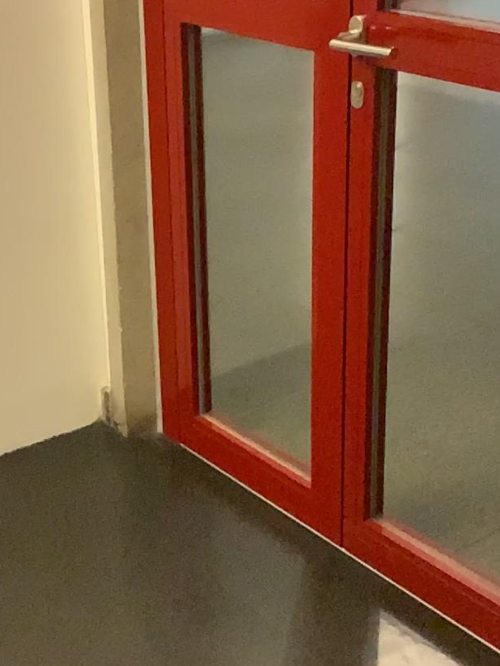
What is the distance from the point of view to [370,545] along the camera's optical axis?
2530 millimetres

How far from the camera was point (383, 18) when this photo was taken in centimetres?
217

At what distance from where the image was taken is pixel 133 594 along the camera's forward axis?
8.25 feet

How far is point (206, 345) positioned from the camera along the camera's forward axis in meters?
3.41

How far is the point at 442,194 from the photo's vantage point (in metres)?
4.61

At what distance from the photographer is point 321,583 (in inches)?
101

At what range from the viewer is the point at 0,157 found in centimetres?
275

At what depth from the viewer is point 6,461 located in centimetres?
299

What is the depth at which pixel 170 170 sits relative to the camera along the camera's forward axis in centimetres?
276

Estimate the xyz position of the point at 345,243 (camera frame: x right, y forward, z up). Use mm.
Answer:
(172, 2341, 163)

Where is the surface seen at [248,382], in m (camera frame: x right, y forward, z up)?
(0.00, 3.37, -0.13)
